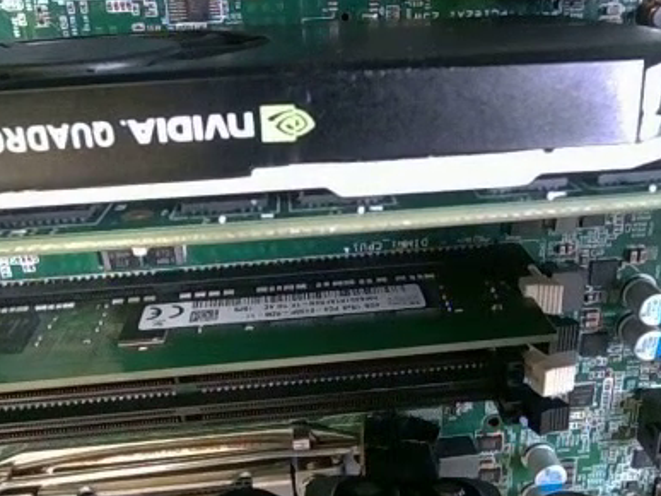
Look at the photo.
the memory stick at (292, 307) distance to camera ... 12.8 centimetres
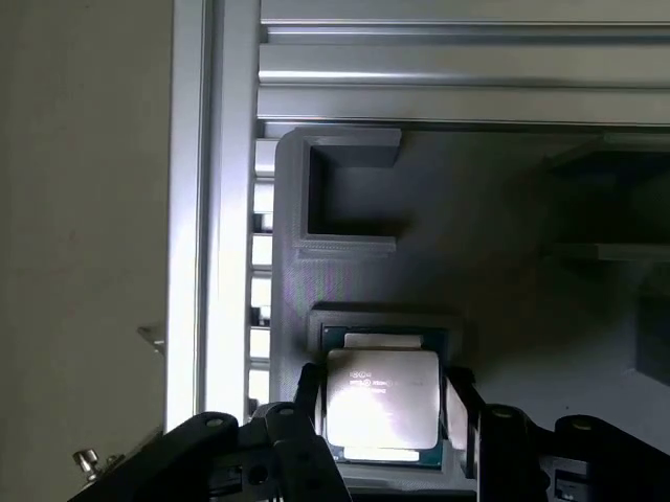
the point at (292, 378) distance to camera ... 16.5 centimetres
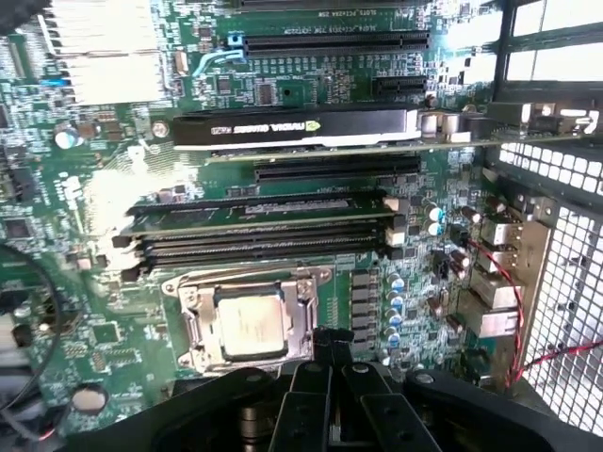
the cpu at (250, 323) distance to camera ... 22.8 centimetres
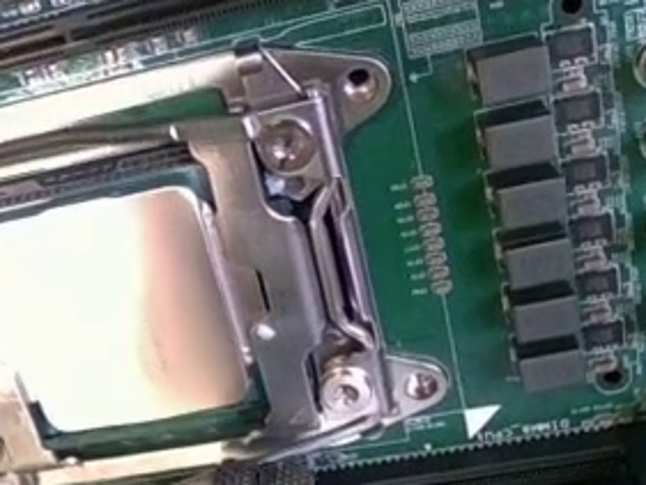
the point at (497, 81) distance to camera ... 13.6 centimetres
